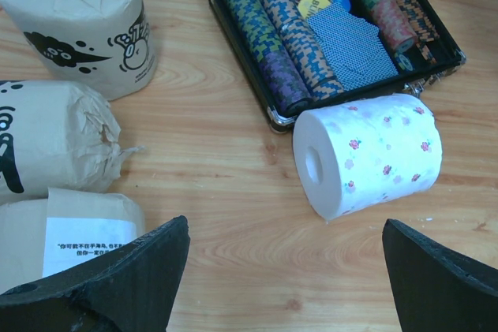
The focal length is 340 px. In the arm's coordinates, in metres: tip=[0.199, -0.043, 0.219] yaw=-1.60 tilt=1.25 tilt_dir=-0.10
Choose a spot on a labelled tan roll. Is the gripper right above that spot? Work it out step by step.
Labelled tan roll: at (58, 243)
Where the gripper would land: (240, 274)
Error right in the image ~ -0.128 m
Error up in the image ~ 0.005 m
Image right, in the arm's axes = (cos(yaw), sin(yaw)) = (cos(-1.60), sin(-1.60)) = (-0.029, -1.000)
Image up, in the arm's axes = (-sin(yaw), cos(yaw)) = (1.000, -0.029)
Move = error right * image right + error up * image up = -0.128 * (-0.029, -1.000) + 0.005 * (1.000, -0.029) = (0.009, 0.128) m
Goal = tip + move = (0.199, -0.043) + (0.009, 0.128) = (0.208, 0.085) m
Distance to move = sqrt(0.009**2 + 0.128**2) = 0.128 m
Lined up (within 0.02 m)? 0.128 >= 0.02, so no
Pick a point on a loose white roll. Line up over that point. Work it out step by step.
Loose white roll: at (370, 151)
Where the gripper would land: (240, 274)
Error right in the image ~ 0.101 m
Error up in the image ~ 0.102 m
Image right, in the arm's axes = (cos(yaw), sin(yaw)) = (cos(-1.60), sin(-1.60)) = (-0.029, -1.000)
Image up, in the arm's axes = (-sin(yaw), cos(yaw)) = (1.000, -0.029)
Move = error right * image right + error up * image up = 0.101 * (-0.029, -1.000) + 0.102 * (1.000, -0.029) = (0.099, -0.104) m
Goal = tip + move = (0.199, -0.043) + (0.099, -0.104) = (0.298, -0.147) m
Distance to move = sqrt(0.099**2 + (-0.104)**2) = 0.144 m
Lined up to begin with (within 0.02 m)? 0.144 >= 0.02, so no
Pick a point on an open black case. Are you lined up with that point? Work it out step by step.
Open black case: at (342, 69)
Where the gripper would land: (240, 274)
Error right in the image ~ 0.110 m
Error up in the image ~ 0.250 m
Image right, in the arm's axes = (cos(yaw), sin(yaw)) = (cos(-1.60), sin(-1.60)) = (-0.029, -1.000)
Image up, in the arm's axes = (-sin(yaw), cos(yaw)) = (1.000, -0.029)
Move = error right * image right + error up * image up = 0.110 * (-0.029, -1.000) + 0.250 * (1.000, -0.029) = (0.247, -0.117) m
Goal = tip + move = (0.199, -0.043) + (0.247, -0.117) = (0.446, -0.160) m
Distance to move = sqrt(0.247**2 + (-0.117)**2) = 0.273 m
Lined up (within 0.02 m)? 0.273 >= 0.02, so no
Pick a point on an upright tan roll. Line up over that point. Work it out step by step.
Upright tan roll: at (91, 37)
Where the gripper would land: (240, 274)
Error right in the image ~ -0.146 m
Error up in the image ~ 0.182 m
Image right, in the arm's axes = (cos(yaw), sin(yaw)) = (cos(-1.60), sin(-1.60)) = (-0.029, -1.000)
Image up, in the arm's axes = (-sin(yaw), cos(yaw)) = (1.000, -0.029)
Move = error right * image right + error up * image up = -0.146 * (-0.029, -1.000) + 0.182 * (1.000, -0.029) = (0.186, 0.141) m
Goal = tip + move = (0.199, -0.043) + (0.186, 0.141) = (0.385, 0.098) m
Distance to move = sqrt(0.186**2 + 0.141**2) = 0.233 m
Lined up to begin with (within 0.02 m)? 0.233 >= 0.02, so no
